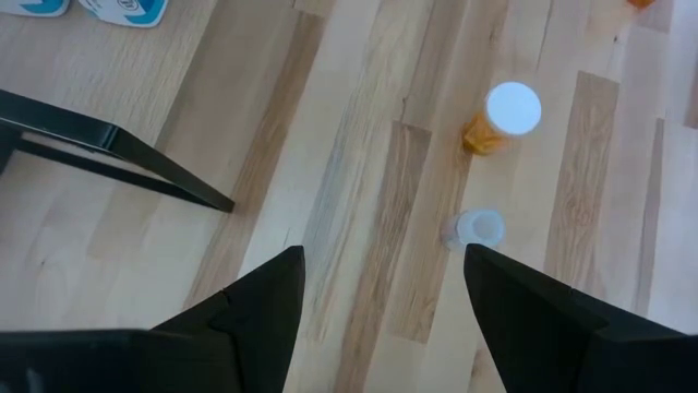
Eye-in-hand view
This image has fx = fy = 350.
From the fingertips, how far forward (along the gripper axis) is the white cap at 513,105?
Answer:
0.19 meters
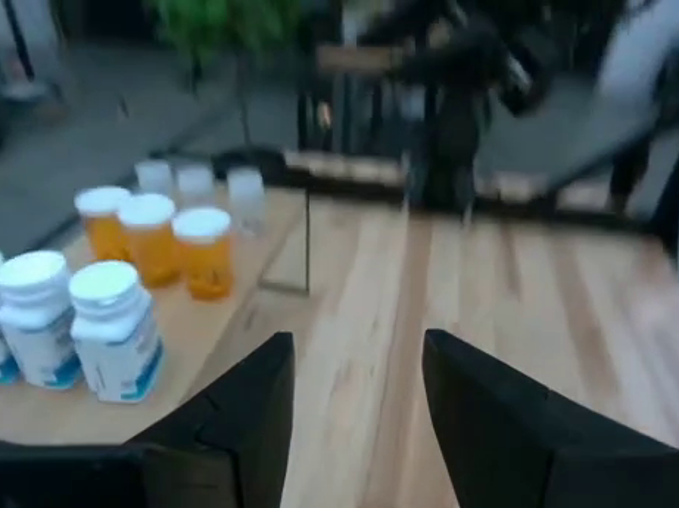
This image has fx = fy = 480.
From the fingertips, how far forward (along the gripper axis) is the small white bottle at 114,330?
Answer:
0.15 meters
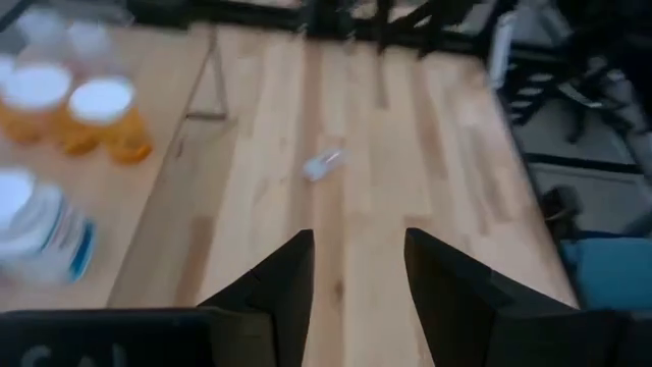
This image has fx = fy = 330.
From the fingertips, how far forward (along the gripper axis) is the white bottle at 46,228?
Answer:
0.09 meters
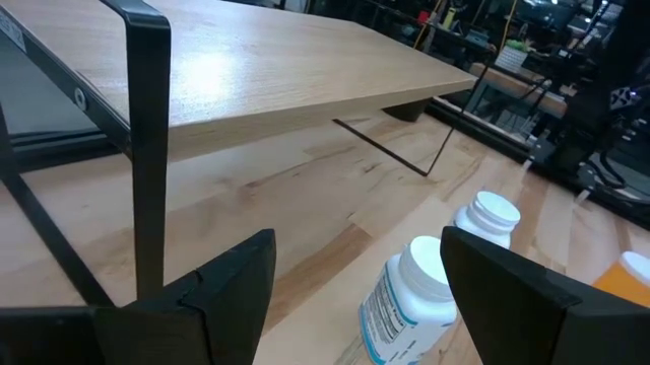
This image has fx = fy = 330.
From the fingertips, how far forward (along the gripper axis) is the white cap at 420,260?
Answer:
0.07 meters
